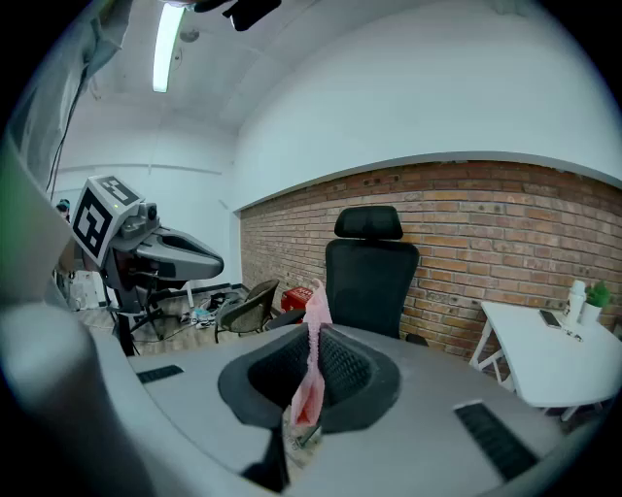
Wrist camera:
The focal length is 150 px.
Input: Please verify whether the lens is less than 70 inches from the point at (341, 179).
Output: yes
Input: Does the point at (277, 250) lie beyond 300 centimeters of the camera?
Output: no
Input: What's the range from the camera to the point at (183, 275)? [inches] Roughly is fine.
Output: 5 inches
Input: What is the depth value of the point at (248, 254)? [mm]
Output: 2365 millimeters
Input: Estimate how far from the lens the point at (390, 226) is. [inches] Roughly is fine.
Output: 27 inches
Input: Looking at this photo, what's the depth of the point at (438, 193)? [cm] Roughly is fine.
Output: 62 centimeters
